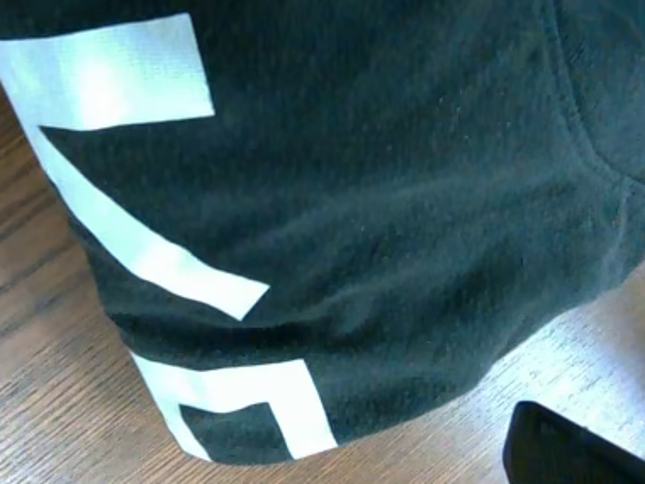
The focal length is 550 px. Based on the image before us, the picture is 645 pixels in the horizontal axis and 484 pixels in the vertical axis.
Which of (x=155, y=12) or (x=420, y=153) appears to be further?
(x=420, y=153)

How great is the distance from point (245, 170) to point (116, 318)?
5.1 centimetres

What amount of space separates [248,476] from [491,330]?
0.094m

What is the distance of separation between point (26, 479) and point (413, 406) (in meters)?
0.114

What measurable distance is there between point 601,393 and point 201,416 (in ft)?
0.651

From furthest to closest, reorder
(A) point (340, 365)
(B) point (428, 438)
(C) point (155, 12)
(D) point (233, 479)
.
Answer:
(B) point (428, 438)
(D) point (233, 479)
(A) point (340, 365)
(C) point (155, 12)

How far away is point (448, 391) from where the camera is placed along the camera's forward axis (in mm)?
166

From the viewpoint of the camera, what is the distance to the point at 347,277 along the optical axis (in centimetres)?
14.0

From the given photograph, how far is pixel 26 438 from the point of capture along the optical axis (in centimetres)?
14.4

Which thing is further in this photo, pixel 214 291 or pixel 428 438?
pixel 428 438

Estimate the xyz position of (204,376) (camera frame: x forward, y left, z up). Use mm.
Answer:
(138, 30, -34)

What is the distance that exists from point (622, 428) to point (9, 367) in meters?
0.275

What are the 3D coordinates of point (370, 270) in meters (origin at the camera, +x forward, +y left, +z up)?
(0.143, -0.012, -0.007)

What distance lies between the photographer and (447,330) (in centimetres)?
16.1

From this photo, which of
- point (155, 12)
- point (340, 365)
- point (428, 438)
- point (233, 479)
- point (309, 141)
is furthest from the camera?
point (428, 438)

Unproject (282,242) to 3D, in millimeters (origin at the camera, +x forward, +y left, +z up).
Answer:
(127, 10, 0)

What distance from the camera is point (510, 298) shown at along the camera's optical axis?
0.170 metres

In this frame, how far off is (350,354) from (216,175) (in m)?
0.064

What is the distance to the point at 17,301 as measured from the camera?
129 mm

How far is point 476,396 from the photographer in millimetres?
225

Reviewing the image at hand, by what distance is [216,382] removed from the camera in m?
0.139

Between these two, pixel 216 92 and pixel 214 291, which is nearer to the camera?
pixel 216 92

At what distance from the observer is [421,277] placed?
0.153 m
